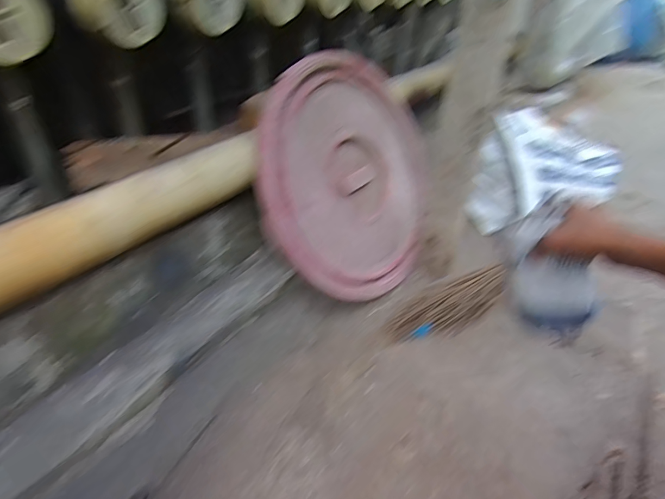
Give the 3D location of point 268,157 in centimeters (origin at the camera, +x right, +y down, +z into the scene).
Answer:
(-9.9, -14.1, 61.3)

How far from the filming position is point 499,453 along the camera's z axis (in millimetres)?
599

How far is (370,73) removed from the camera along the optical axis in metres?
0.829

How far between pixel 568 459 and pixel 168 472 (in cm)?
55.9

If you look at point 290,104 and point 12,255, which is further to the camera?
point 290,104

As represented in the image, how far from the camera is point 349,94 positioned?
30.94 inches

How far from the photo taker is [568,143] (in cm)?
106.9

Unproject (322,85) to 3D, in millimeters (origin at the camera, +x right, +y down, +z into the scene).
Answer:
(-17, -301, 731)

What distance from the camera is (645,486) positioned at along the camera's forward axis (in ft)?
1.753

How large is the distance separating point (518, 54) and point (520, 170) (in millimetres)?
868

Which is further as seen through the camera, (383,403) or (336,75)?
(336,75)

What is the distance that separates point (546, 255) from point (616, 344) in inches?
14.80

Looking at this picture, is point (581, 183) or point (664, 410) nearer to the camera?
point (664, 410)

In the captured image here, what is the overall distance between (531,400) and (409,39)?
106.9cm

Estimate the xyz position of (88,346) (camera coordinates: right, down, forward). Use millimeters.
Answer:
(-315, 126, 516)

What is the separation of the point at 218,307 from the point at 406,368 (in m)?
0.334

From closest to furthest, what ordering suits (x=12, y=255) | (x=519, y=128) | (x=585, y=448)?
(x=12, y=255) < (x=585, y=448) < (x=519, y=128)

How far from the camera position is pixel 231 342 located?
0.643 metres

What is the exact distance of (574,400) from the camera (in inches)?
26.14

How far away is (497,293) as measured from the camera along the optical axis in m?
0.760

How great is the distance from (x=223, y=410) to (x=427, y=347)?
14.20 inches

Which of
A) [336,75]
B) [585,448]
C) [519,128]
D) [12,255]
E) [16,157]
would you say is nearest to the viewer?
[12,255]

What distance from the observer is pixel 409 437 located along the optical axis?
1.997 ft
